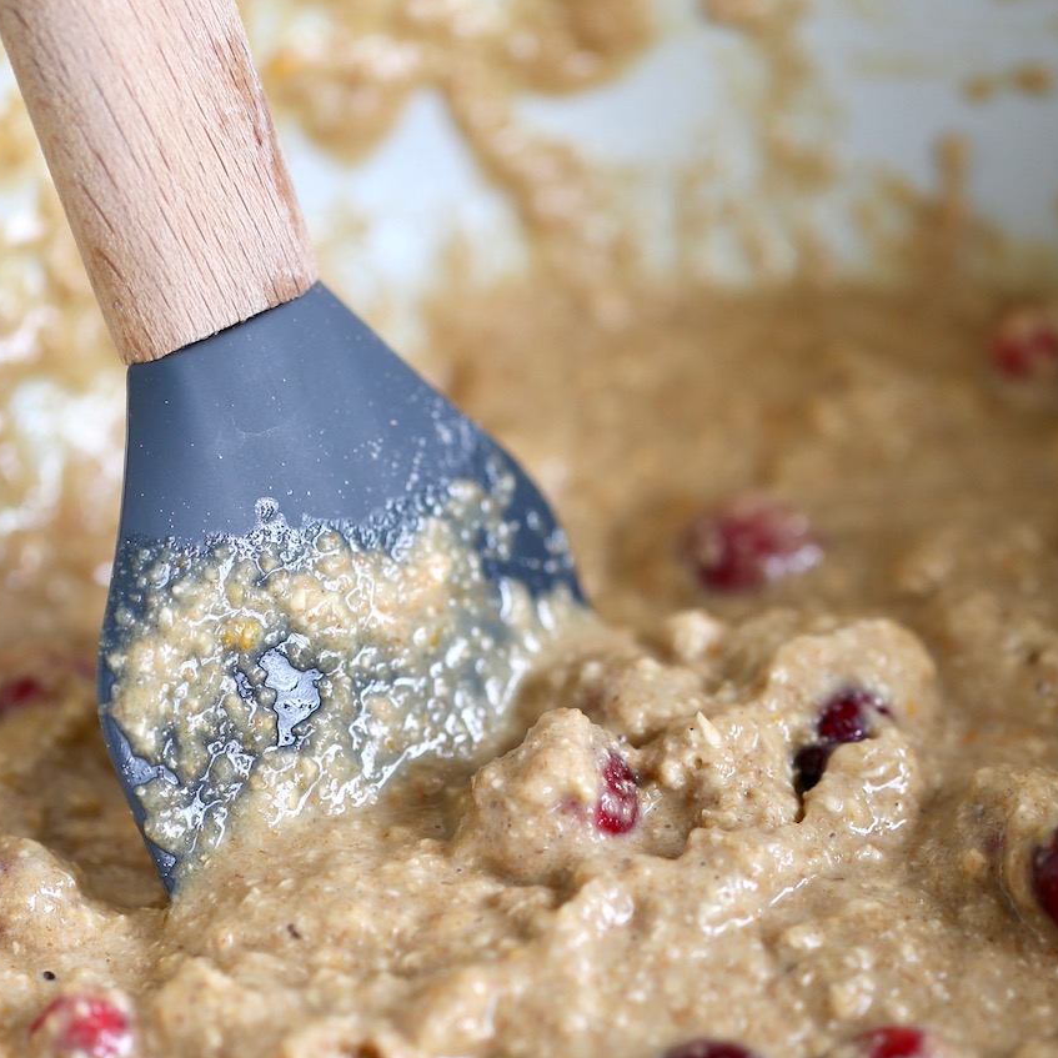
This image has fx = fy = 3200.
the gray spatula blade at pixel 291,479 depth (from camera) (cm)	33.5
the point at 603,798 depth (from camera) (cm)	32.3
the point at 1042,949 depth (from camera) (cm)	32.0
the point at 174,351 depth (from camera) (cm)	32.9
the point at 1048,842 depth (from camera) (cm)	31.9
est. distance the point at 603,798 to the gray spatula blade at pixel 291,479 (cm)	4.8
